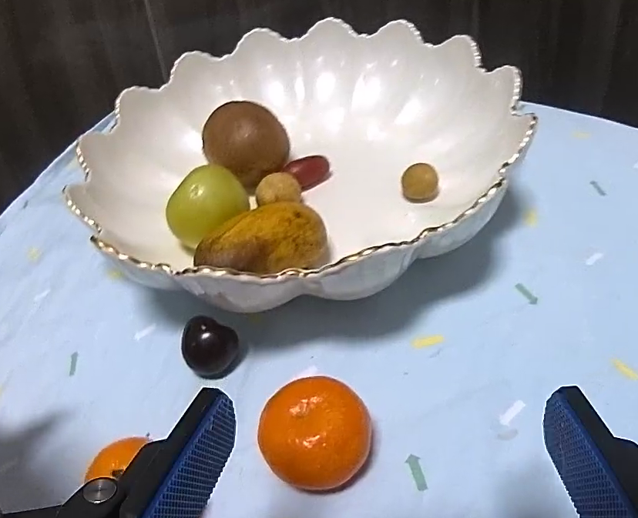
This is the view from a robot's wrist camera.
**Can you tell how much farther the camera is from the surface at (337, 217) than from the surface at (266, 468)?**
0.097 m

**Can you tell how much farther the camera is from the surface at (311, 51) than from the surface at (424, 342)?**
0.148 m

**Can you tell how much farther the camera is from the surface at (215, 75) than from the bowl at (481, 95)?**
0.078 m

**What depth does the camera see the surface at (453, 156) at?**
0.297 m

**Does the surface at (32, 310) lie beyond 0.12 m of the camera?**
Yes

